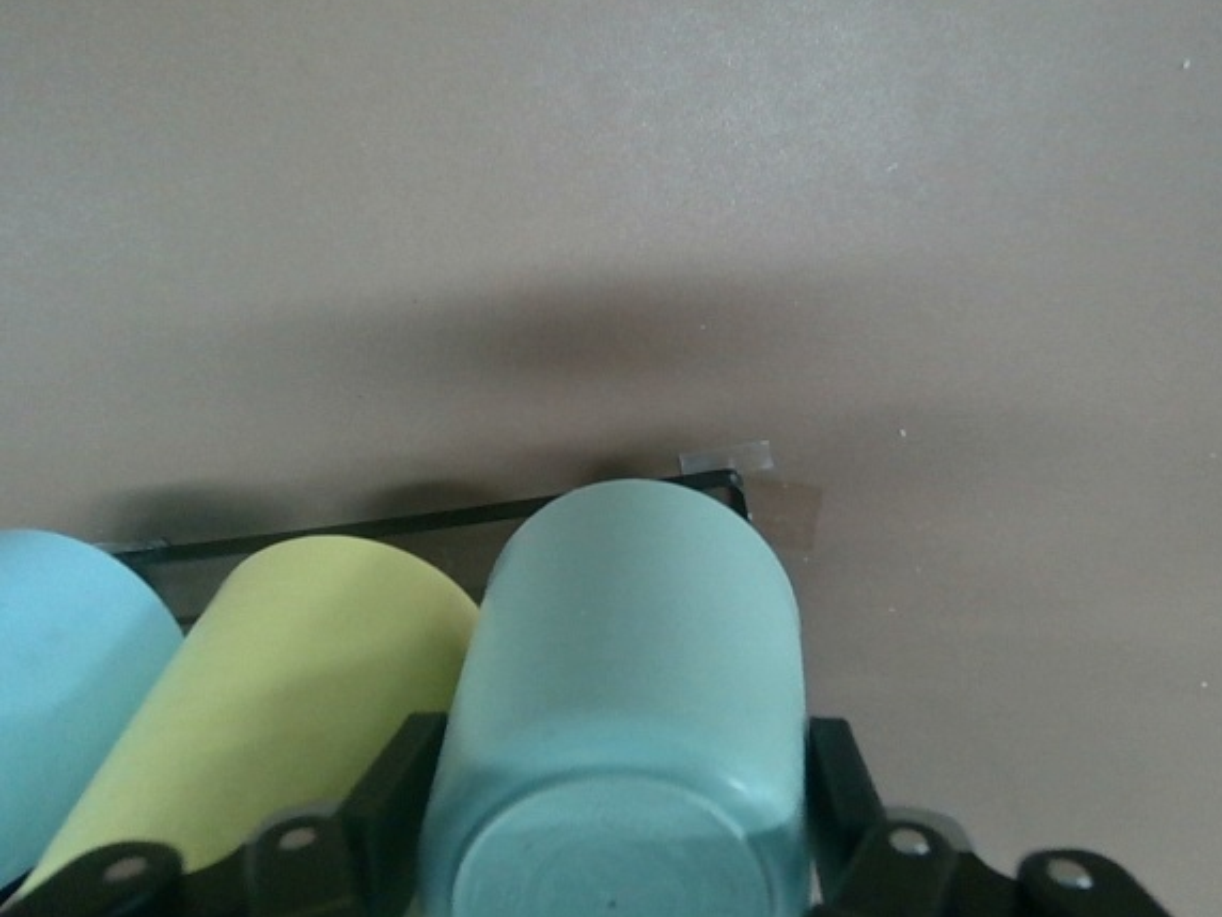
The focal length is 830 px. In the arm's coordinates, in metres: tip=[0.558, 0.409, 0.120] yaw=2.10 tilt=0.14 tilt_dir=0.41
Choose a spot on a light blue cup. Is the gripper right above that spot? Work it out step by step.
Light blue cup: at (614, 811)
Going straight down, the gripper lands at: (634, 753)
Gap right in the picture ~ 0.001 m
Gap up in the picture ~ 0.021 m (measured in the arm's xy plane; from this camera angle, the point appears below the landing spot)
Picture right, in the arm's axes = (cos(yaw), sin(yaw)) = (cos(2.10), sin(2.10)) = (-0.505, 0.863)
Picture up, in the arm's axes = (-sin(yaw), cos(yaw)) = (-0.863, -0.505)
Move = gap right * picture right + gap up * picture up = 0.001 * (-0.505, 0.863) + 0.021 * (-0.863, -0.505) = (-0.019, -0.010) m
New position = tip + move = (0.558, 0.409) + (-0.019, -0.010) = (0.539, 0.399) m
Length of the move = sqrt((-0.019)**2 + (-0.010)**2) = 0.021 m
Lined up (within 0.02 m)? 0.021 >= 0.02, so no
